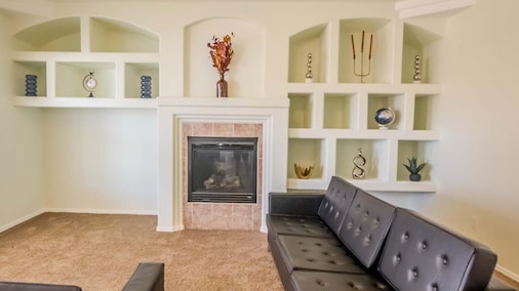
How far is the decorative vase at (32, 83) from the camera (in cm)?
384.8
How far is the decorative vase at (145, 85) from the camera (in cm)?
392.8
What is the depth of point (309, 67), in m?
3.83
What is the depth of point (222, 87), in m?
3.62
